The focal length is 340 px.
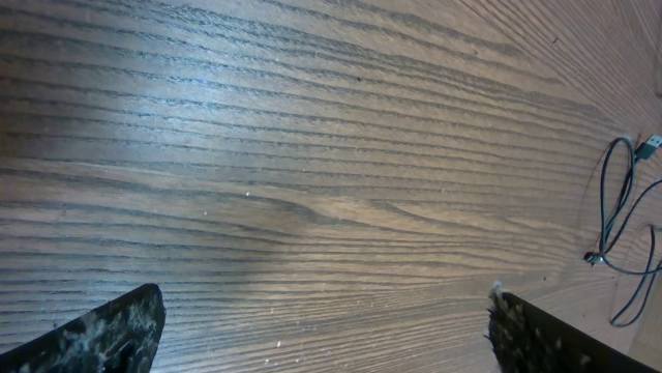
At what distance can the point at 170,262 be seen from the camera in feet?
0.450

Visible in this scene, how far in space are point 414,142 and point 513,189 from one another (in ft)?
0.431

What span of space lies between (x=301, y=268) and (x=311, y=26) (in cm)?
11.6

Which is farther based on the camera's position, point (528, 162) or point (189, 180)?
point (528, 162)

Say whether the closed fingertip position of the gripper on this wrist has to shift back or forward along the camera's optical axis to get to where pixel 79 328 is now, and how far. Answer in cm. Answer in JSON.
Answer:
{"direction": "back", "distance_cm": 2.9}

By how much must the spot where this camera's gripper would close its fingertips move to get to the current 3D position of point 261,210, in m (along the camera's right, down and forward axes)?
(-0.031, -0.023, 0.059)

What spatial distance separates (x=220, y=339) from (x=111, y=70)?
123 millimetres

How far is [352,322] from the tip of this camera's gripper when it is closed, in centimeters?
12.3

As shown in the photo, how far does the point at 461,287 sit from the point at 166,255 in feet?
0.735

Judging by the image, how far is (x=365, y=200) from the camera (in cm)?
18.8

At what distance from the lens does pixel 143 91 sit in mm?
117

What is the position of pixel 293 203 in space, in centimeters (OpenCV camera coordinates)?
(-1.9, 0.8, 16.2)

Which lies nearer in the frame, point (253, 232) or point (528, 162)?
point (253, 232)

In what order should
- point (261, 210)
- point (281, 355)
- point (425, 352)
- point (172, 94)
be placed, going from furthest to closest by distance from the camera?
point (425, 352) → point (281, 355) → point (261, 210) → point (172, 94)

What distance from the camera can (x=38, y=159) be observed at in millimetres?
106

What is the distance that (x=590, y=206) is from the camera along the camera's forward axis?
0.383 m

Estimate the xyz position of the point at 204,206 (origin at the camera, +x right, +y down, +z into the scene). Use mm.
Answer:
(-53, 8, 139)

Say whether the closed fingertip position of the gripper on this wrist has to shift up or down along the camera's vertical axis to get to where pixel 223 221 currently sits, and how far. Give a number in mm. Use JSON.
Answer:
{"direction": "up", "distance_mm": 19}

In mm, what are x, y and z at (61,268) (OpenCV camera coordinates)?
(-95, 29, 117)

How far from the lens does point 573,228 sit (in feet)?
1.219

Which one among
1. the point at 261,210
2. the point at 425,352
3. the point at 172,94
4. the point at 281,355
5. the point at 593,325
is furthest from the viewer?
the point at 593,325

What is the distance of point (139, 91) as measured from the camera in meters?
0.116

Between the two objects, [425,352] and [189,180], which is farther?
[425,352]

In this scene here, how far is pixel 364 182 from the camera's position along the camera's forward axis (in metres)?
0.184

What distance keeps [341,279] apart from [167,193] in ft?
0.351

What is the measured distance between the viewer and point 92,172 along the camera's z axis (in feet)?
0.377

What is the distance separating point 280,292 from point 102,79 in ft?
0.392
